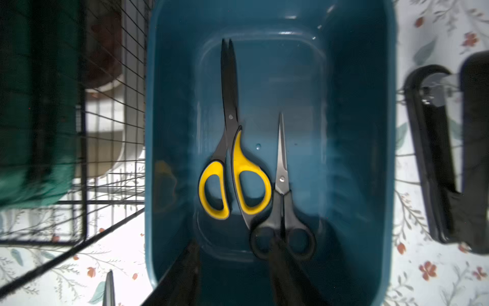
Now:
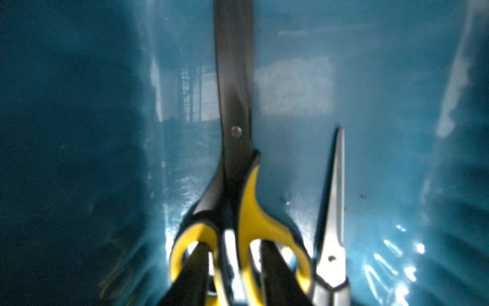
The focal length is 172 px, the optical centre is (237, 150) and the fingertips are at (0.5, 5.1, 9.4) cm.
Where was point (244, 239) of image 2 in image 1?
[236, 169]
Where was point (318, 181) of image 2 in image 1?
[272, 138]
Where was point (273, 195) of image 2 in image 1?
[250, 146]
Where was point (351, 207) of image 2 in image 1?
[290, 150]
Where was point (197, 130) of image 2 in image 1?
[214, 119]
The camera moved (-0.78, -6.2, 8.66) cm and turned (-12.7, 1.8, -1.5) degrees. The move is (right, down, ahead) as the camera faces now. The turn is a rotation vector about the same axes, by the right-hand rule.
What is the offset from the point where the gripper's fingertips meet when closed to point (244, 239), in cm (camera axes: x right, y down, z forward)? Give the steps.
Same point in image 1: (236, 169)
Lens distortion: small
Without the rotation = (236, 169) rotated by (12.7, -1.8, 1.5) degrees = (231, 131)
Parallax in y = 131 - 239 = -108 px
Pixels from centre = 131 - 150 = -19 px
Depth = (focal length · move down - pixels from centre · move ahead) / parallax = (172 · (-6.2) - (-19) · 8.66) / (-108) = (-1066.4 - (-164.54)) / (-108) = -901.86 / (-108) = 8.4 cm
Right of the camera ≈ 0.4 cm
Down from the camera ≈ 4.1 cm
Offset = (right, down, depth) - fingertips = (0.4, 4.1, 8.4) - (0.5, 5.1, 9.4) = (-0.1, -1.0, -1.0) cm
If I closed now, would that point be between the fingertips? maybe
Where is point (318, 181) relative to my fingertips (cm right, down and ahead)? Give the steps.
Same point in image 1: (272, 138)
Lens distortion: small
Without the rotation = (272, 138) rotated by (12.7, -1.8, 1.5) degrees = (269, 100)
Parallax in y = 100 - 181 = -81 px
Pixels from centre = 100 - 150 = -50 px
Depth = (focal length · move down - pixels from centre · move ahead) / parallax = (172 · (-6.2) - (-50) · 8.66) / (-81) = (-1066.4 - (-433)) / (-81) = -633.4 / (-81) = 7.8 cm
Right of the camera = (x - centre x) · depth / focal length = (318 - 237) · 7.8 / 172 = 3.7 cm
Down from the camera = (y - centre y) · depth / focal length = (181 - 150) · 7.8 / 172 = 1.4 cm
Offset = (right, down, depth) - fingertips = (3.7, 1.4, 7.8) - (0.5, 5.1, 9.4) = (3.2, -3.7, -1.6) cm
If I closed now, would that point be between the fingertips? no
